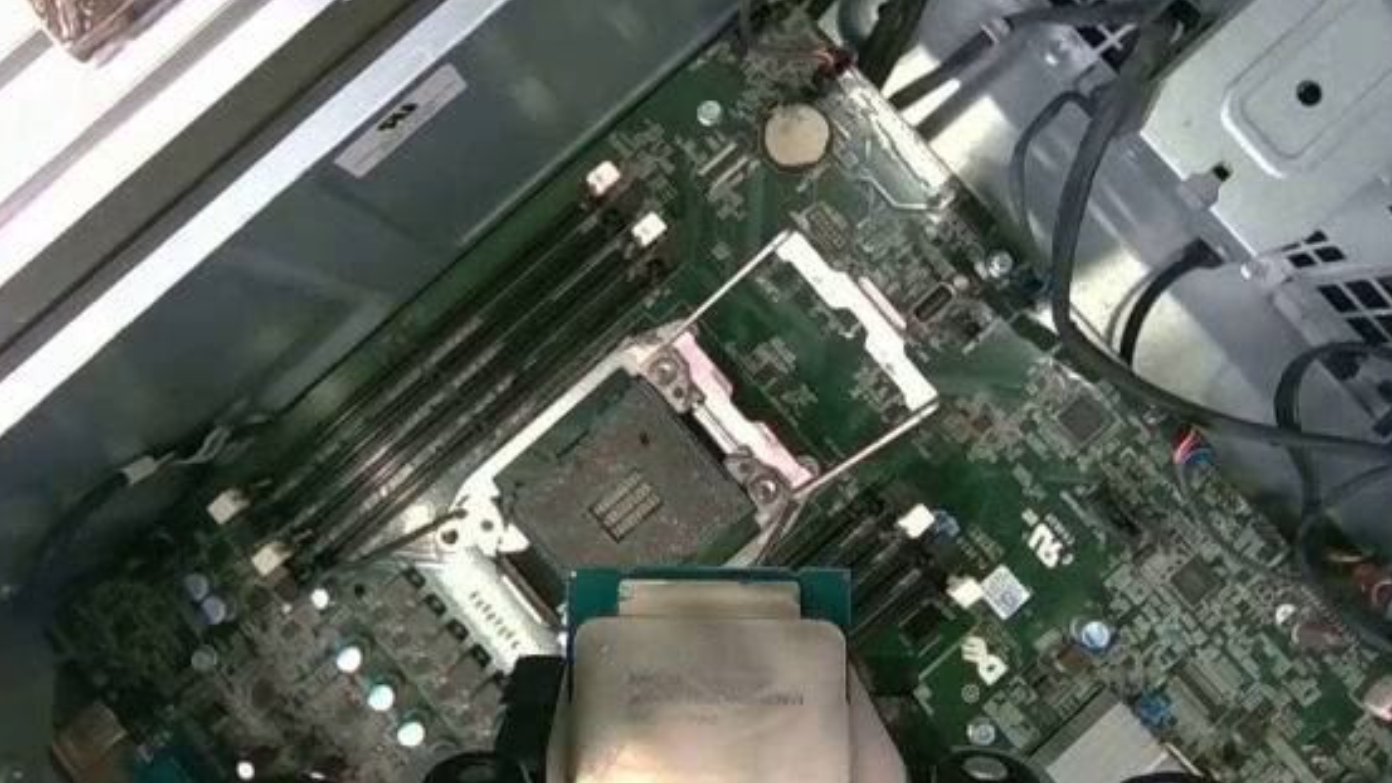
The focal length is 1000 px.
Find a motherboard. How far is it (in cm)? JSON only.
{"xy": [748, 341], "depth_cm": 30.7}
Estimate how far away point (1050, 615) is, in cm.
29.9
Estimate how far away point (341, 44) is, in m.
0.163
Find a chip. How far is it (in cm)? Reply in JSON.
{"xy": [638, 497], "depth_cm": 30.1}
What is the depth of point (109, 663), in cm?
30.3
